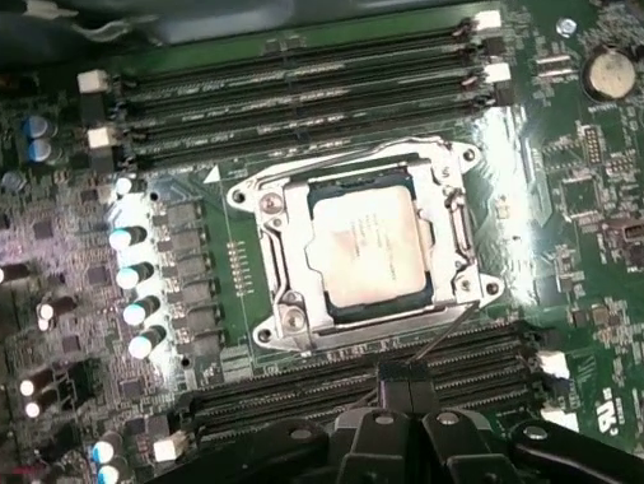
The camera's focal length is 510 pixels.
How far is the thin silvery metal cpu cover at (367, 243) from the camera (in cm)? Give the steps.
Actual size ≈ 8.3 cm
Edge pixels: (264, 264), (469, 223)
Size in pixels = √((469 − 264)² + (264 − 223)²) = 209 px
Depth = focal length × actual size ÷ size in pixels = 510 × 8.3 ÷ 209 = 20.3 cm
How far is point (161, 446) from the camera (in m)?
0.178
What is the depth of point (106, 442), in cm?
18.6
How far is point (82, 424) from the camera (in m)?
0.192
